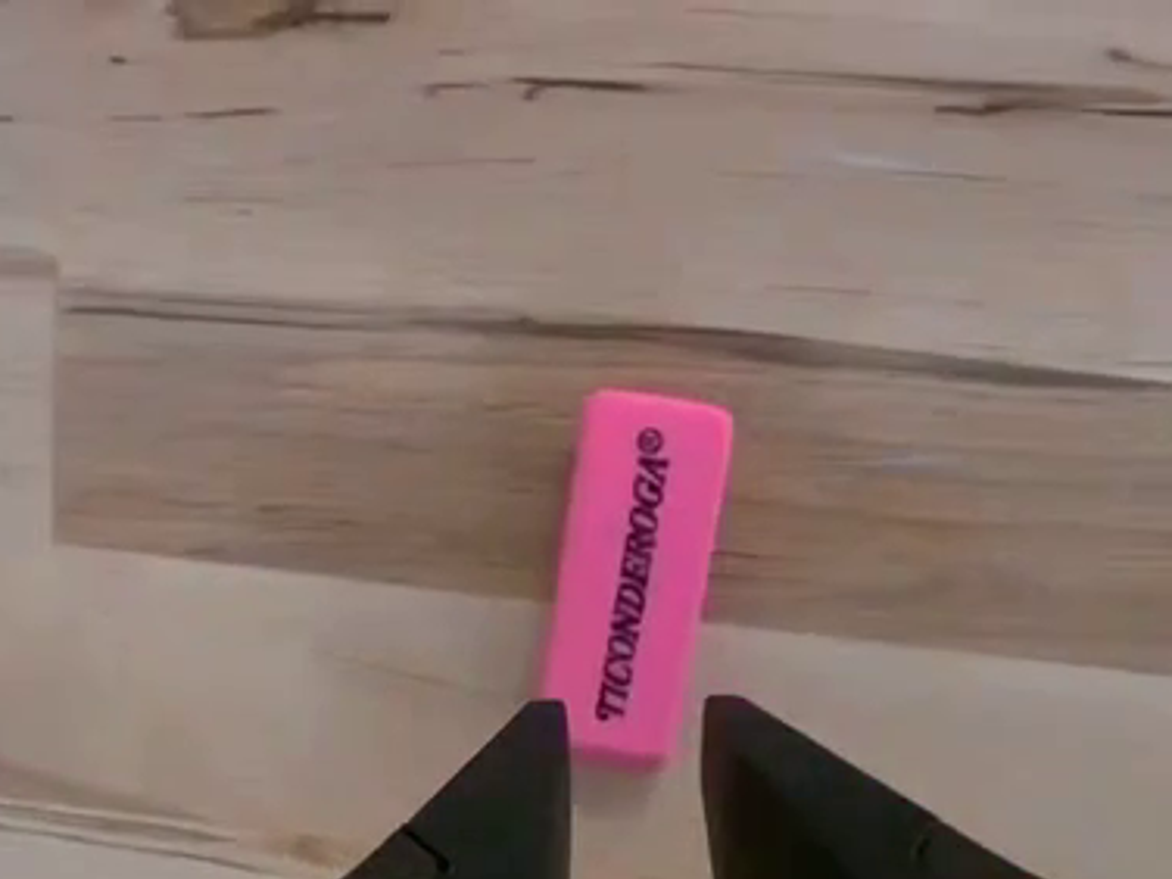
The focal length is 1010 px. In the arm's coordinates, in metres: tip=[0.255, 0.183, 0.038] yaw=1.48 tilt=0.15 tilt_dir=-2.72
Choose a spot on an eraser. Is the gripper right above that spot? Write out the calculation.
Eraser: at (646, 575)
Spot straight below the gripper: (644, 629)
Gap right in the picture ≈ 0.000 m
Gap up in the picture ≈ 0.008 m
Picture right, in the arm's axes = (cos(yaw), sin(yaw)) = (cos(1.48), sin(1.48)) = (0.091, 0.996)
Picture up, in the arm's axes = (-sin(yaw), cos(yaw)) = (-0.996, 0.091)
Move = gap right × picture right + gap up × picture up = 0.000 × (0.091, 0.996) + 0.008 × (-0.996, 0.091) = (-0.008, 0.001) m
New position = tip + move = (0.255, 0.183) + (-0.008, 0.001) = (0.247, 0.184) m
Distance to move = √((-0.008)² + 0.001²) = 0.008 m
Lined up (within 0.02 m)? 0.008 < 0.02, so yes
